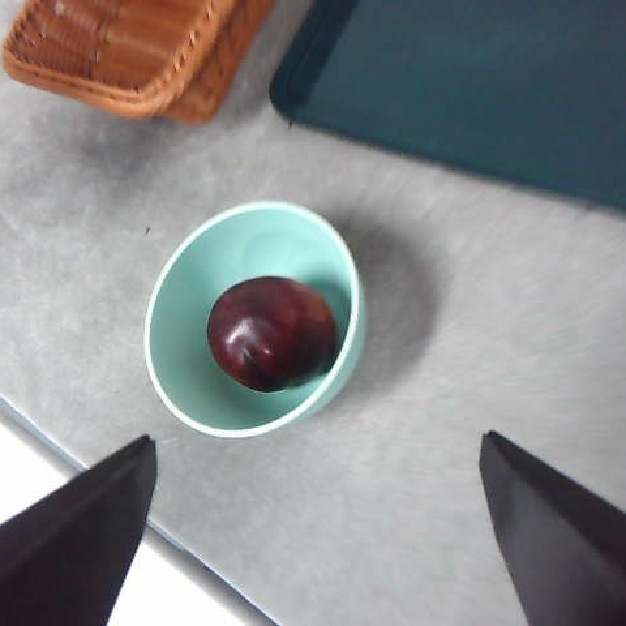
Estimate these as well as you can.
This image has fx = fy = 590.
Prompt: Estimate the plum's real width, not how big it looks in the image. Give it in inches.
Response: 2.5 inches.

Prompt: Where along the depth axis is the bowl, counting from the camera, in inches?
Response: 12.5 inches.

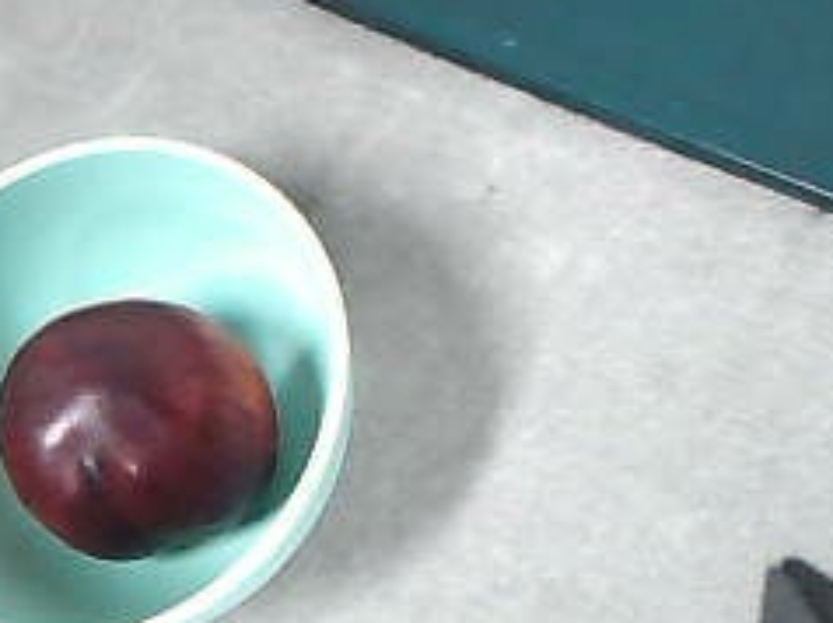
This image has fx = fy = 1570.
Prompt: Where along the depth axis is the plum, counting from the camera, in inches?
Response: 13.4 inches.

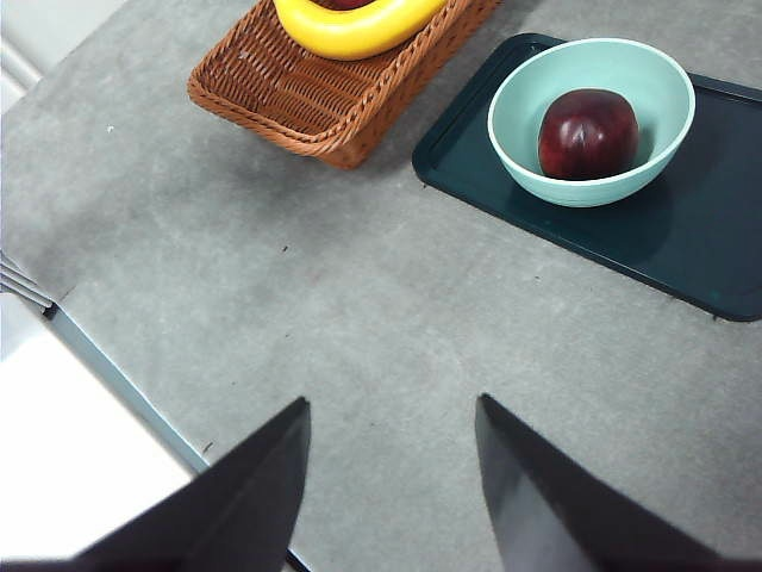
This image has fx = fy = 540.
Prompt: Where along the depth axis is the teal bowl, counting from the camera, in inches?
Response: 14.6 inches.

